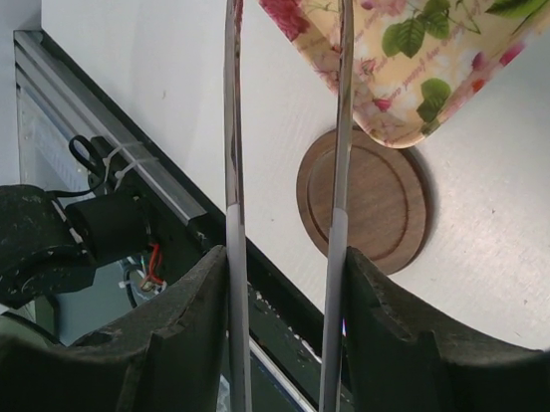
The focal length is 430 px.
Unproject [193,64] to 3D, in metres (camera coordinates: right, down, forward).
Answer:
(-0.060, -0.106, 0.323)

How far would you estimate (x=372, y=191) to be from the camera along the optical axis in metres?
0.238

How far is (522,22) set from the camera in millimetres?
169

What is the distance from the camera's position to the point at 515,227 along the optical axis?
0.639ft

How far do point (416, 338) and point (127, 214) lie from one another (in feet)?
1.165

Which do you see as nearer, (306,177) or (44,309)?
(306,177)

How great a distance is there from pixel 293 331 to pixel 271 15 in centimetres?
21.9

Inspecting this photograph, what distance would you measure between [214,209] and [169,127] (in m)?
0.080

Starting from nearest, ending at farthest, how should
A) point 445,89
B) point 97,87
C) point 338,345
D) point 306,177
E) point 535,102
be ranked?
point 338,345 → point 535,102 → point 445,89 → point 306,177 → point 97,87

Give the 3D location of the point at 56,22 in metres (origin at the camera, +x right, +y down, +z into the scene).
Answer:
(-0.230, -0.194, 0.458)

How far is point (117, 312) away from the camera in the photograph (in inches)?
21.56

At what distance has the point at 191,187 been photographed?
371 millimetres

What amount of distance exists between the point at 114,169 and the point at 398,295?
383 millimetres

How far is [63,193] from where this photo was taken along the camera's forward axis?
1.284 feet

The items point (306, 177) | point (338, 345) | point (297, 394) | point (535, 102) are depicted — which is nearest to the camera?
point (338, 345)

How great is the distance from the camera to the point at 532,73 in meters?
0.174

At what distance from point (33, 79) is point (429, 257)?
52.3cm

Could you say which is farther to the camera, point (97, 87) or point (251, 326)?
point (97, 87)

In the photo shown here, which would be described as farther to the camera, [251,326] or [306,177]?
[251,326]

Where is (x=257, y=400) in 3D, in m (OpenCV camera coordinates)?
(-0.015, 0.170, 0.375)

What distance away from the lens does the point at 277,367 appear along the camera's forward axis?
34.9 cm

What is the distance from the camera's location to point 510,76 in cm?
18.0

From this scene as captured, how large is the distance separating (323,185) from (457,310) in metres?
0.103
